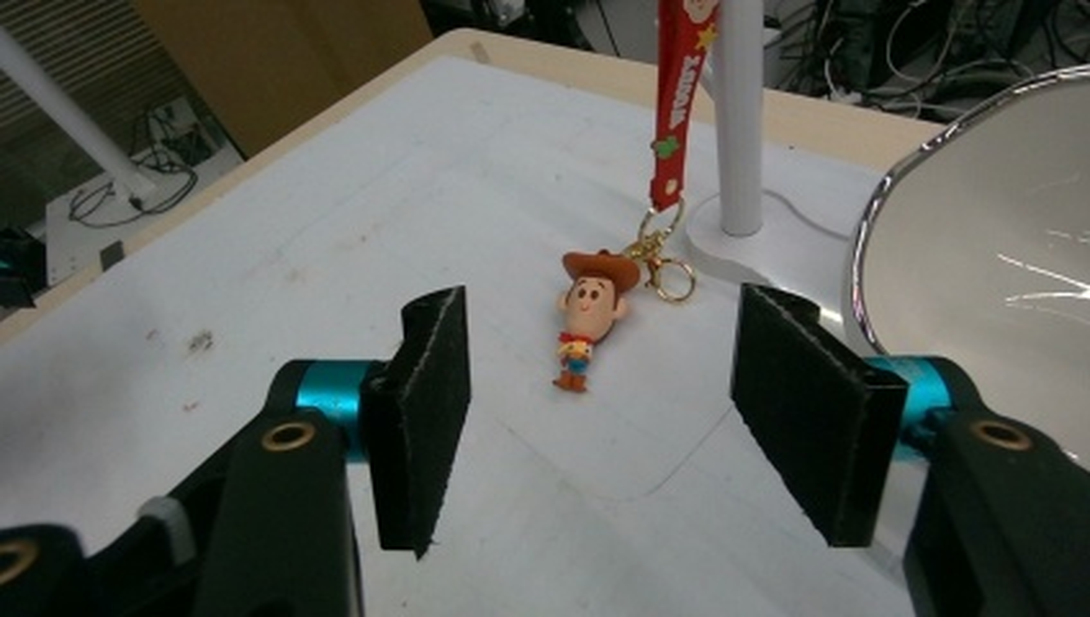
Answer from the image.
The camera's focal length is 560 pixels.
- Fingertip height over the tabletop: 133 millimeters
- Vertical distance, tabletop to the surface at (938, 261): 43 millimeters
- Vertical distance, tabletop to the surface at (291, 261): 0 millimeters
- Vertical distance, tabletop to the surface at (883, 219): 78 millimeters
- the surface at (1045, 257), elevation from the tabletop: 40 millimeters
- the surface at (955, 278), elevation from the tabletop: 31 millimeters
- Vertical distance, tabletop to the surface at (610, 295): 18 millimeters
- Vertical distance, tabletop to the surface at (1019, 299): 22 millimeters
